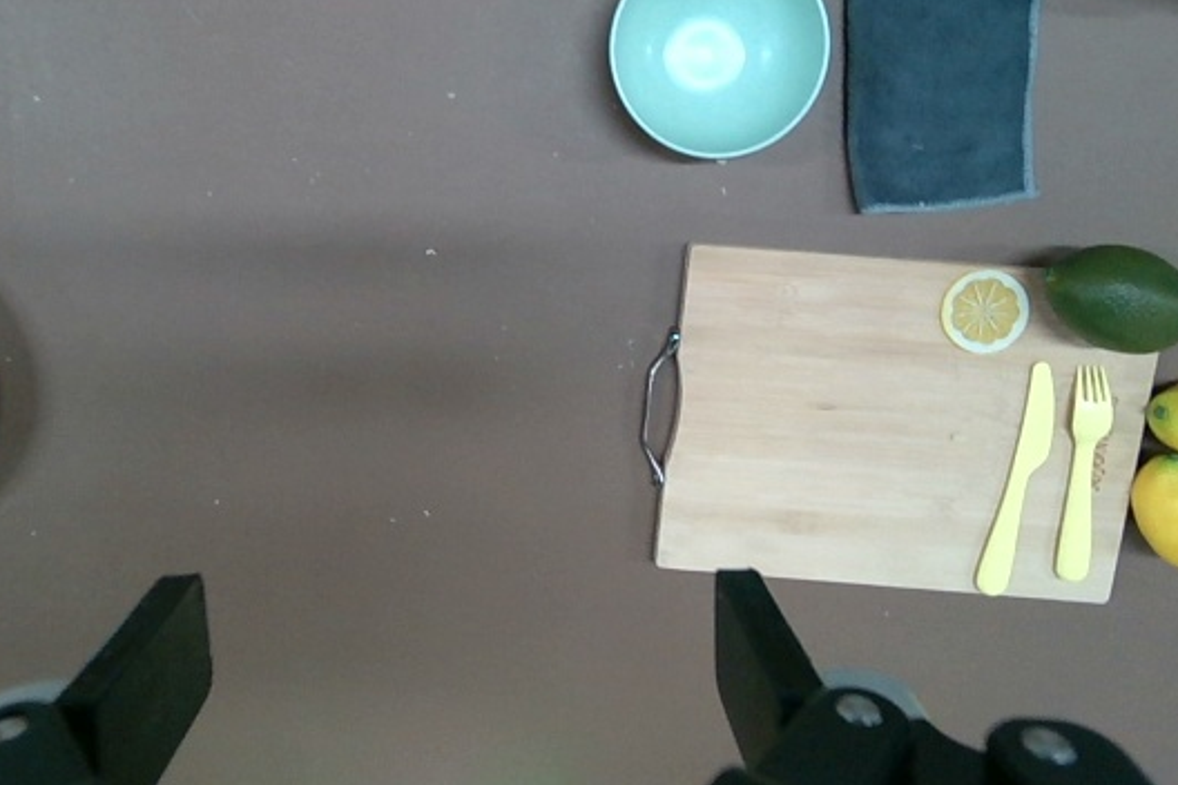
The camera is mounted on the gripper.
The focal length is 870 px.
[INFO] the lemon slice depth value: 58.5cm
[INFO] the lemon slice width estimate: 5.9cm
